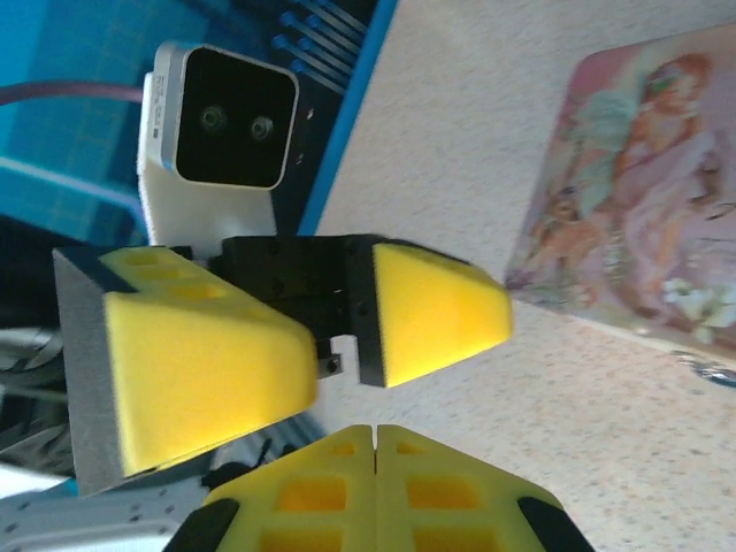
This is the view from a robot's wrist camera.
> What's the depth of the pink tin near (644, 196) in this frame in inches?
10.1 inches
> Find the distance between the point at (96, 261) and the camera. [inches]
3.8 inches
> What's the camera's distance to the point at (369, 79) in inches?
28.7 inches
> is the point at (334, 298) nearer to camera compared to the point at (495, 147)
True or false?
True
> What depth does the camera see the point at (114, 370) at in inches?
3.1 inches
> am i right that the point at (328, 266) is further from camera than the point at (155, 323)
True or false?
True
